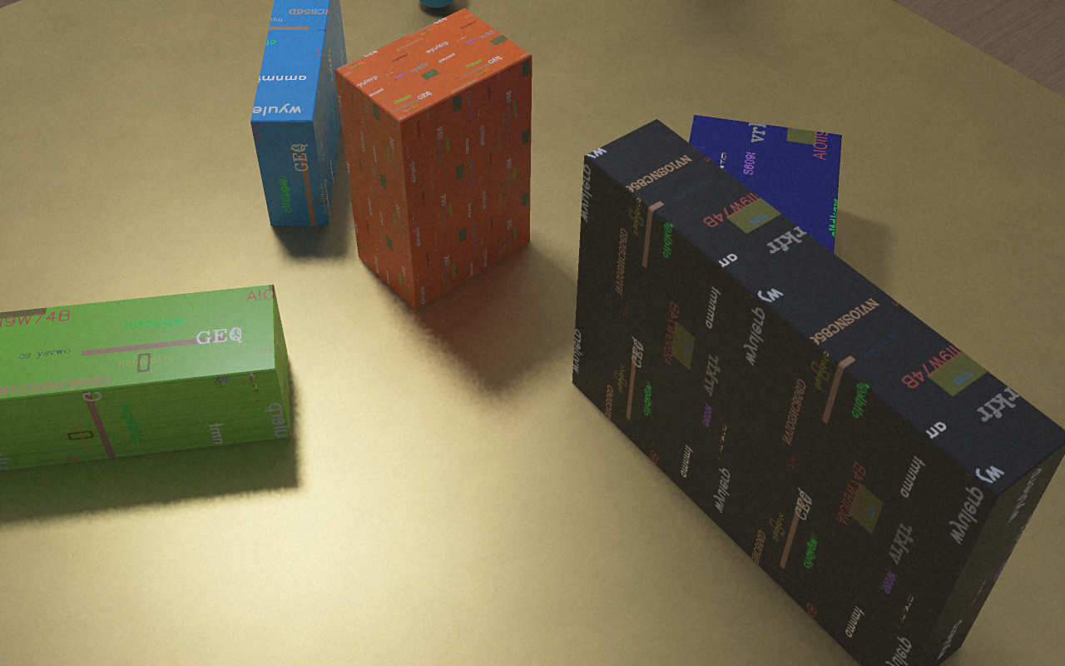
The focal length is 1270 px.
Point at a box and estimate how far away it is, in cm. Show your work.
Position in the image: (800, 403)
Endpoints: (579, 254), (998, 574)
Size in pixels = √((998 − 579)² + (574 − 254)²) = 527 px
Actual size ≈ 27.2 cm
Depth = focal length × actual size / size in pixels = 1270 × 27.2 / 527 = 65.5 cm
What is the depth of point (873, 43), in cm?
103.9
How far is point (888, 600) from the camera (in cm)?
62.0
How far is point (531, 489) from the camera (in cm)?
74.2
